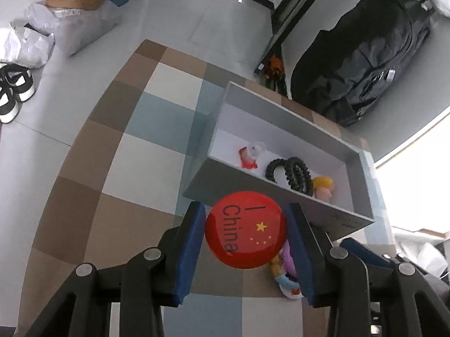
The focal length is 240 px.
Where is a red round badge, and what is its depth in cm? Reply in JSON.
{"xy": [245, 226], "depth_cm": 10.4}
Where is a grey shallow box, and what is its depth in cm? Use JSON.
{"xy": [245, 116], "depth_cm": 24.9}
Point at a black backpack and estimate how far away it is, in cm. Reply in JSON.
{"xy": [353, 61], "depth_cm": 48.3}
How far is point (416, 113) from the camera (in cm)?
43.5
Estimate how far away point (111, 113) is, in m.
0.204
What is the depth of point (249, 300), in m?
0.171
